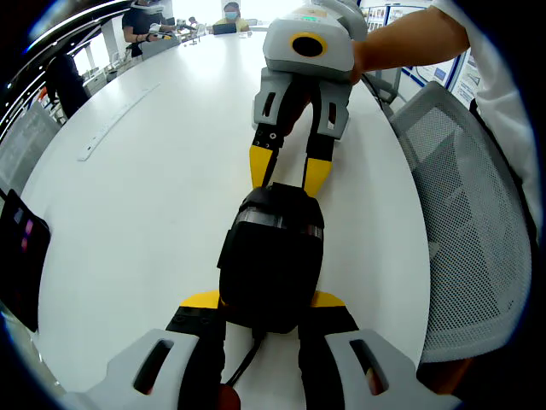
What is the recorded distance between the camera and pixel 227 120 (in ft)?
0.82

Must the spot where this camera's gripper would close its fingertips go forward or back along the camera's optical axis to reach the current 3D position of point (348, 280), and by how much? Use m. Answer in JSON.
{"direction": "forward", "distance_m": 0.036}

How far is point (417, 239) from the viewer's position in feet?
0.56

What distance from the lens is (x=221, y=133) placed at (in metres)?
0.23

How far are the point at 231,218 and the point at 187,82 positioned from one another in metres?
0.41

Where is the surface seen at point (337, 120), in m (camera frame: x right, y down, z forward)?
(0.062, -0.079, 0.140)

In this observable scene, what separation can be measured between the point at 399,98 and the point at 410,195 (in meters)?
1.72

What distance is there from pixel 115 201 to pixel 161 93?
31.4cm

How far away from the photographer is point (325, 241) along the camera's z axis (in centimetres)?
16.9

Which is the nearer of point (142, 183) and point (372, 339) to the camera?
point (372, 339)

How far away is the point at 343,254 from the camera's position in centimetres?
16.4

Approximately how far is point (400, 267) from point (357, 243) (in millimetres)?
66

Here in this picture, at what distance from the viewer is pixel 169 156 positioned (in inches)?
8.35

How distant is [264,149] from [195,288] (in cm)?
13.9

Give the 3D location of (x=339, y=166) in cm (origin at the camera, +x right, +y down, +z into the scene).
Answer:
(9.2, -5.4, 21.6)

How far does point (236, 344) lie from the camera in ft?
0.37

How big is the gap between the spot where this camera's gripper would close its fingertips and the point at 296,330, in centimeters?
4.6

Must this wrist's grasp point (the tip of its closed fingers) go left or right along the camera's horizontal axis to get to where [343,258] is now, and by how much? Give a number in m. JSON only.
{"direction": "right", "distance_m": 0.070}

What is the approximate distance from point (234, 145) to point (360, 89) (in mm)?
409

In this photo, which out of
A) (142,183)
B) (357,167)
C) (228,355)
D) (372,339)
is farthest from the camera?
(357,167)

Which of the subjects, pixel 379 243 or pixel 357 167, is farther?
pixel 357 167

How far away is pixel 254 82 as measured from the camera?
12.96 inches

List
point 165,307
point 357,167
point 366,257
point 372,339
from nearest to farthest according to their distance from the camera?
point 372,339
point 165,307
point 366,257
point 357,167

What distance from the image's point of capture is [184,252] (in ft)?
0.52

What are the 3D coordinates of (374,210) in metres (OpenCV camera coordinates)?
(0.126, 0.003, 0.188)

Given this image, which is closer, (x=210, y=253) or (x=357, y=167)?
(x=210, y=253)

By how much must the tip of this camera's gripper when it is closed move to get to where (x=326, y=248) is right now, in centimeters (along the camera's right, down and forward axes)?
(5.3, -1.9, 5.0)
